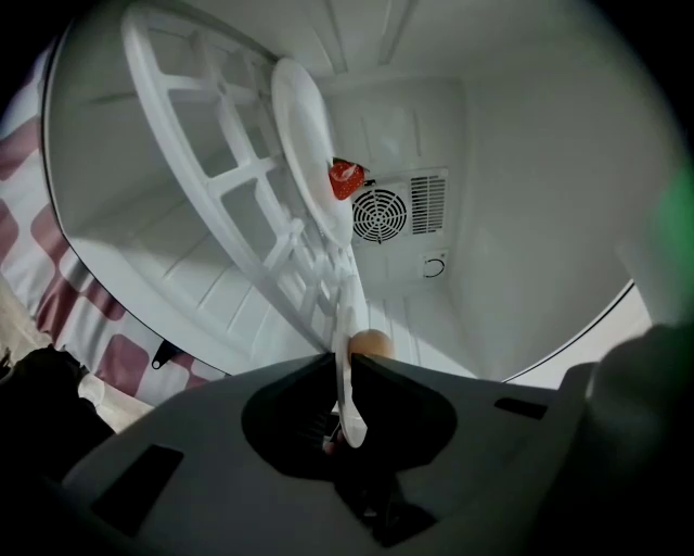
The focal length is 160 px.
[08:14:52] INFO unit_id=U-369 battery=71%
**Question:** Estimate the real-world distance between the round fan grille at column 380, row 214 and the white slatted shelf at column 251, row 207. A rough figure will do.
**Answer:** About 197 mm

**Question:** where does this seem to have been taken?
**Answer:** inside a small white fridge

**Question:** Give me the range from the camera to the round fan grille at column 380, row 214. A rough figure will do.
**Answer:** About 213 mm

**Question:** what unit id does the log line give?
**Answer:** U-369

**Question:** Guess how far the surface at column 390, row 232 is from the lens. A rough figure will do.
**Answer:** About 235 mm

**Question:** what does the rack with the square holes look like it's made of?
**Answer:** it looks like it's made of white plastic.

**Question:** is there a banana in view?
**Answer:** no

